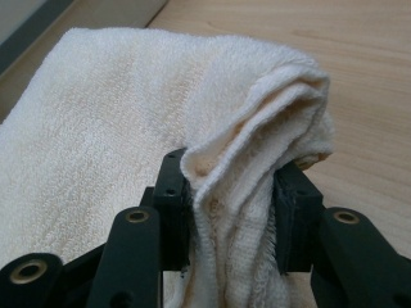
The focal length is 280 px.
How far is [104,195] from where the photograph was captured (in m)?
0.094

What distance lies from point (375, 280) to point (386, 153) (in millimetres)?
134

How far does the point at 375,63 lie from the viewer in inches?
7.51

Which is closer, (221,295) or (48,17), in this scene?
(221,295)

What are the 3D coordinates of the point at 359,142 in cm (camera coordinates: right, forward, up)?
(9.1, 16.7, 0.6)

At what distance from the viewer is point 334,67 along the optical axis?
20.0 cm

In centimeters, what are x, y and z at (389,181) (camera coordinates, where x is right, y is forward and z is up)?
(9.9, 15.1, -1.5)

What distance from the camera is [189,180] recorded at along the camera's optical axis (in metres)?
0.079

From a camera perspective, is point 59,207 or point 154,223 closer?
point 154,223

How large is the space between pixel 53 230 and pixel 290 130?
85mm

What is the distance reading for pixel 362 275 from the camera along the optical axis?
0.050 metres

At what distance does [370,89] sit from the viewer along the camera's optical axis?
0.182 meters

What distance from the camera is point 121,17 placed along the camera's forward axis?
280 millimetres

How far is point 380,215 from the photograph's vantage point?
0.472 ft

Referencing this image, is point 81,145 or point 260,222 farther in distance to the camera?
point 81,145

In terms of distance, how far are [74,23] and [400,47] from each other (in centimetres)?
25.6

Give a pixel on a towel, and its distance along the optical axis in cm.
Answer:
(230, 192), 8.0 cm
